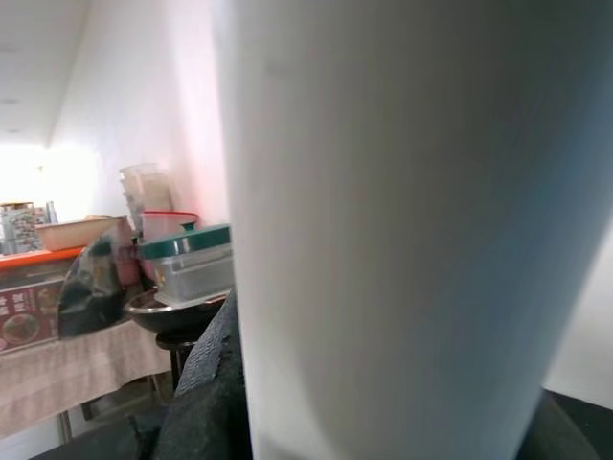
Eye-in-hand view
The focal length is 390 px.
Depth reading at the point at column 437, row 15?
The z-distance from the camera to the point at column 437, row 15 is 45mm.

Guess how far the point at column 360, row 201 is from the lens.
Relative to the camera, the point at column 360, row 201 sits at a depth of 50mm.

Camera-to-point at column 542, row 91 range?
Looking through the camera, the point at column 542, row 91 is about 65mm away.

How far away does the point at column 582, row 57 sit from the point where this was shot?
The depth of the point at column 582, row 57 is 66mm.

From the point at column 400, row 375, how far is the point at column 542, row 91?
The 3D distance between the point at column 400, row 375 and the point at column 542, row 91 comes to 53mm.

